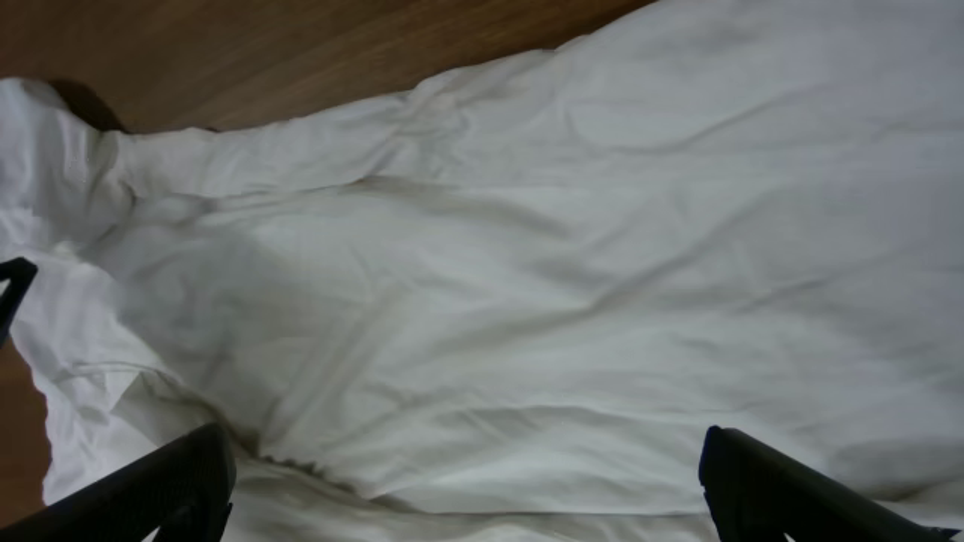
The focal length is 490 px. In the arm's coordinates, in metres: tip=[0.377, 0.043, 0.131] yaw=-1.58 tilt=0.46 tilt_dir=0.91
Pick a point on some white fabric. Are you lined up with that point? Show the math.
White fabric: at (561, 258)
Going straight down, the gripper lands at: (591, 300)
Offset right in the image ≈ -0.015 m
Offset up in the image ≈ 0.019 m
Image right, in the arm's axes = (cos(yaw), sin(yaw)) = (cos(-1.58), sin(-1.58)) = (-0.009, -1.000)
Image up, in the arm's axes = (-sin(yaw), cos(yaw)) = (1.000, -0.009)
Move = offset right × image right + offset up × image up = -0.015 × (-0.009, -1.000) + 0.019 × (1.000, -0.009) = (0.019, 0.015) m
New position = tip + move = (0.377, 0.043) + (0.019, 0.015) = (0.396, 0.058) m
Length of the move = √(0.019² + 0.015²) = 0.024 m
Lined up (within 0.02 m)? 0.024 ≥ 0.02, so no
